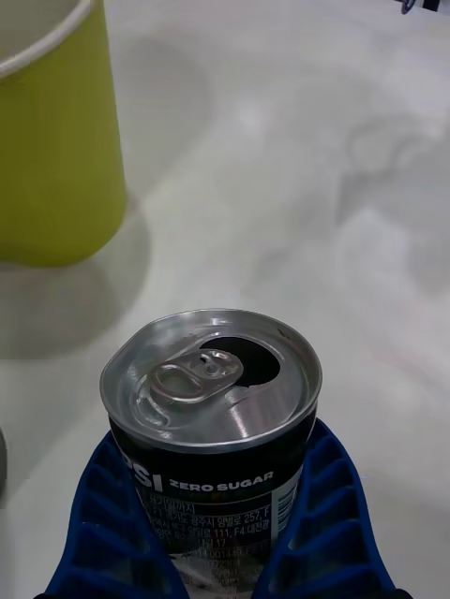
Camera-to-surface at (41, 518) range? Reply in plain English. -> That's 30.8 cm.
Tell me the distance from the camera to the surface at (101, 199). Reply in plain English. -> Looks like 33.2 cm.
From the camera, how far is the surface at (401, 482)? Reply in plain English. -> About 34.1 cm from the camera.
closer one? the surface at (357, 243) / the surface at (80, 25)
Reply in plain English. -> Should be the surface at (80, 25).
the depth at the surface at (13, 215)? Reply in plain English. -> 27.7 cm or so.
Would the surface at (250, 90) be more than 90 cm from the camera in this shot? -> No.
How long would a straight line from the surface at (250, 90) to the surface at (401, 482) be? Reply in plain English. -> Approximately 49.0 cm.
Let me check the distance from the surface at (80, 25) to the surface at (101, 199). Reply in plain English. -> It's about 15.7 cm.
